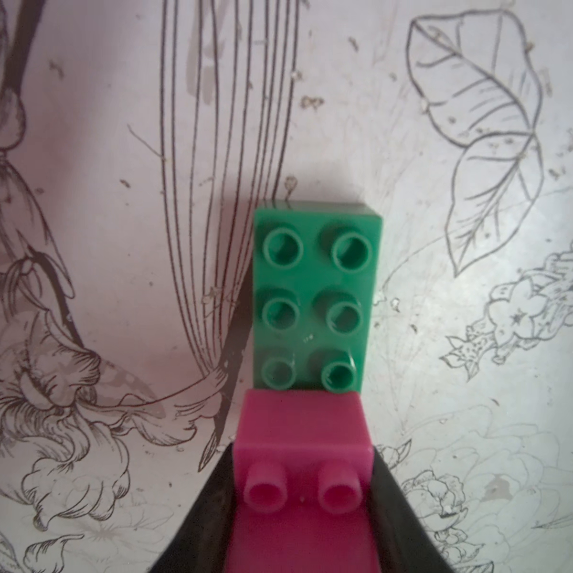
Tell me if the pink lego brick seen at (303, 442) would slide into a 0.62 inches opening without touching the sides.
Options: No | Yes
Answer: No
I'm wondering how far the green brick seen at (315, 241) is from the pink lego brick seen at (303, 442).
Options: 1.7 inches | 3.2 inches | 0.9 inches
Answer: 1.7 inches
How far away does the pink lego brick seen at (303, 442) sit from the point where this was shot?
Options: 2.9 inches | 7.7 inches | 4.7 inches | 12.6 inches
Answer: 2.9 inches
